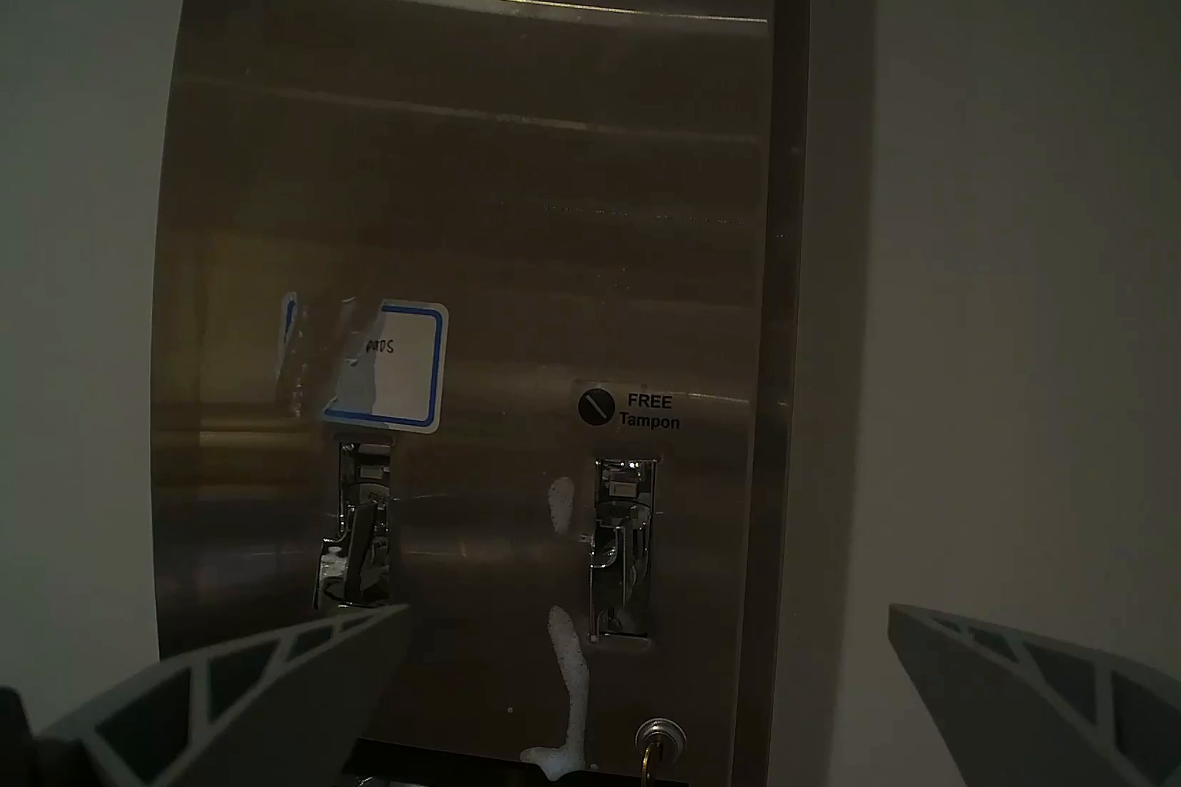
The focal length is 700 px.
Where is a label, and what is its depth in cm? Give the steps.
Pixel: (393, 368)
Opposite edges: (379, 426), (394, 300)
Span in the image = √((394 − 379)² + (426 − 300)²) = 127 px
Real span ≈ 5.9 cm
Depth = focal length × real span ÷ span in the image = 700 × 5.9 ÷ 127 = 32.5 cm
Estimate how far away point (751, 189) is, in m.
0.293
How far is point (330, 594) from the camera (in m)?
0.326
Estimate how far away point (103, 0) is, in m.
0.381
